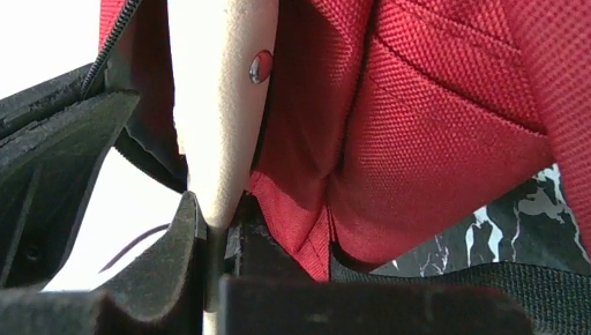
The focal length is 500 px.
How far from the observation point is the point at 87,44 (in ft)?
2.273

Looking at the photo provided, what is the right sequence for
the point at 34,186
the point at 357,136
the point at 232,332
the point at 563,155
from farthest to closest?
the point at 34,186, the point at 357,136, the point at 563,155, the point at 232,332

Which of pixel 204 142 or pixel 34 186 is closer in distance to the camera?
pixel 204 142

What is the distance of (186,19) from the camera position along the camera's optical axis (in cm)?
9.0

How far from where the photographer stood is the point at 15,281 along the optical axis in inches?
6.50

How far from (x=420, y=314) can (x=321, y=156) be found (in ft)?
0.337

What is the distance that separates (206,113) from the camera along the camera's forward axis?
10.0 centimetres

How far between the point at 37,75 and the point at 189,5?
0.698m

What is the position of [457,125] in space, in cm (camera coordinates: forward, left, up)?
(10.8, -3.4, 0.9)

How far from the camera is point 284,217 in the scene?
16.9 centimetres

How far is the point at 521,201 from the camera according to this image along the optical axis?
19.0 centimetres

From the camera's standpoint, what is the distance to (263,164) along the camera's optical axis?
15.8 cm

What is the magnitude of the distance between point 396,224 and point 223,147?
0.209ft

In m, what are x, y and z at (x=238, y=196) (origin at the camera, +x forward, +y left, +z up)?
(0.116, 0.013, -0.007)

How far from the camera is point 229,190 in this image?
112mm

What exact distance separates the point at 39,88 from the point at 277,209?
3.35 inches

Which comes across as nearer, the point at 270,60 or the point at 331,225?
the point at 270,60
